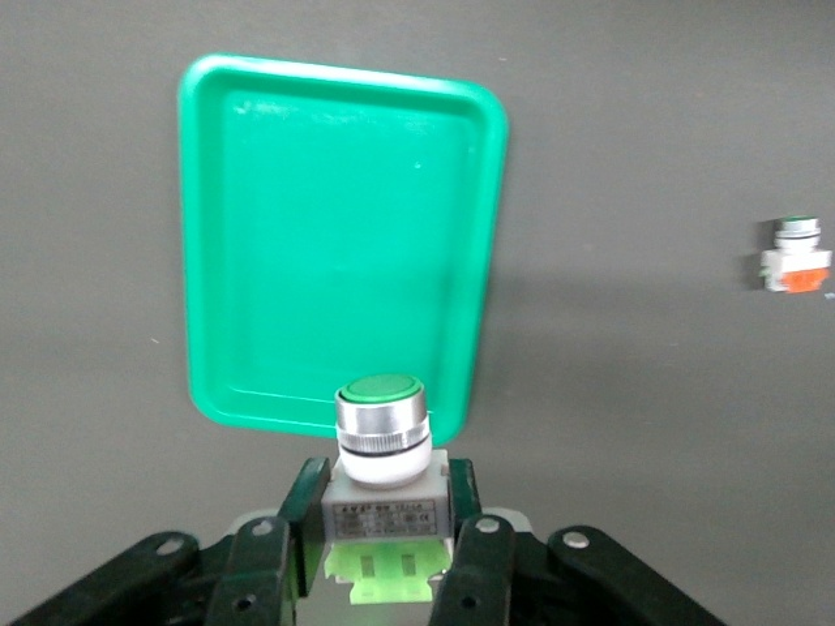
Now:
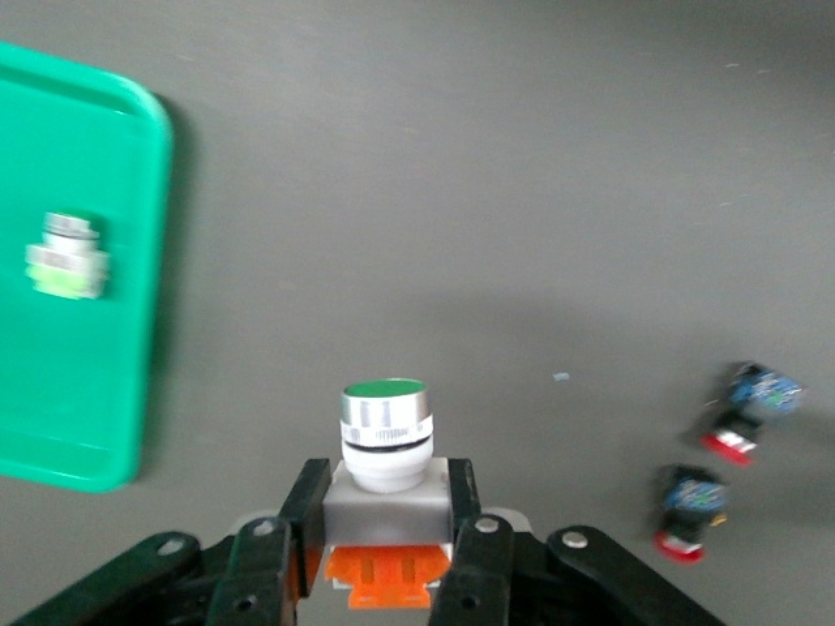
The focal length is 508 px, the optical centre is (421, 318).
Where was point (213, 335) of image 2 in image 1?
[519, 299]
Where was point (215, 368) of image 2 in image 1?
[521, 328]
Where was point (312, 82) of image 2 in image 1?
[613, 64]
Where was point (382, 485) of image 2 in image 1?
moved
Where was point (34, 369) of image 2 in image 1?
[362, 349]
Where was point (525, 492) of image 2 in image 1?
[792, 405]
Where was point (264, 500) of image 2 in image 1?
[558, 439]
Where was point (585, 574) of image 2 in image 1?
on the gripper
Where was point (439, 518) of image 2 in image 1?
moved
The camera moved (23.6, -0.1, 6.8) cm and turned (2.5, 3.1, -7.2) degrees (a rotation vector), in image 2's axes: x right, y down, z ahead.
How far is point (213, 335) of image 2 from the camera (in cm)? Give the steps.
Same point in image 1: (519, 299)
Lens distortion: small
With the camera's turn undone = (519, 299) rotated by (-2.5, -3.1, 7.2) degrees = (491, 332)
Disparity in x = 491 - 213 = 278 px
Pixels from centre = 491 - 421 = 70 px
Depth = (focal length · move right - pixels from centre · move ahead) / disparity = (508 · 23.6 - 70 · 6.8) / 278 = (11988.8 - 476) / 278 = 11512.8 / 278 = 41.4 cm
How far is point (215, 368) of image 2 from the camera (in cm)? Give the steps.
Same point in image 1: (521, 328)
Lens distortion: small
With the camera's turn undone = (521, 328) rotated by (-2.5, -3.1, 7.2) degrees = (490, 361)
Disparity in x = 490 - 215 = 275 px
Pixels from centre = 490 - 421 = 69 px
Depth = (focal length · move right - pixels from centre · move ahead) / disparity = (508 · 23.6 - 69 · 6.8) / 275 = (11988.8 - 469.2) / 275 = 11519.6 / 275 = 41.9 cm
